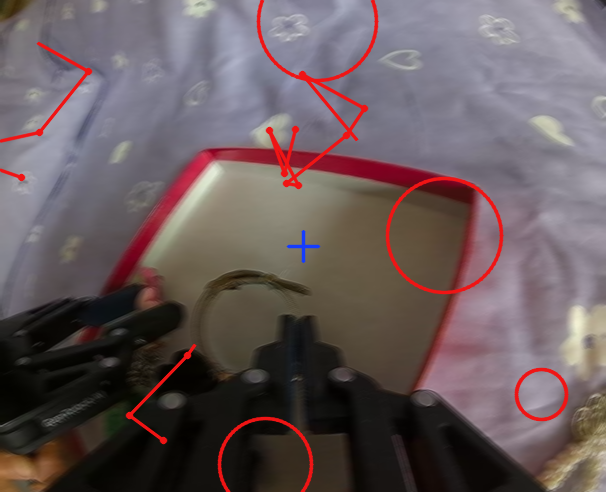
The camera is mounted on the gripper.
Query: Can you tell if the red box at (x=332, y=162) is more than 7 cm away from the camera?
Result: Yes.
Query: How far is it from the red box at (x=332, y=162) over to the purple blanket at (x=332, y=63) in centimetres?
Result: Around 14.6 cm.
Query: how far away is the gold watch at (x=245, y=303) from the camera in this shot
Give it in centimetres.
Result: Around 15.3 cm.
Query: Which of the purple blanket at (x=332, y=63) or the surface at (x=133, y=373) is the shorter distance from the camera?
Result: The surface at (x=133, y=373).
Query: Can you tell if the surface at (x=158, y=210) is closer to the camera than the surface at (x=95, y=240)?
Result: Yes.
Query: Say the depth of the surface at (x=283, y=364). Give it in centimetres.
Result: Around 8.7 cm.
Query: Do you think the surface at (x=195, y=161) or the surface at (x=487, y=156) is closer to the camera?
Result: The surface at (x=487, y=156).
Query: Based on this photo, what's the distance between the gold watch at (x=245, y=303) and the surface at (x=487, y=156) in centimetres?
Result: Around 17.9 cm.
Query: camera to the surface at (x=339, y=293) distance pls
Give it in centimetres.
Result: Around 13.5 cm.
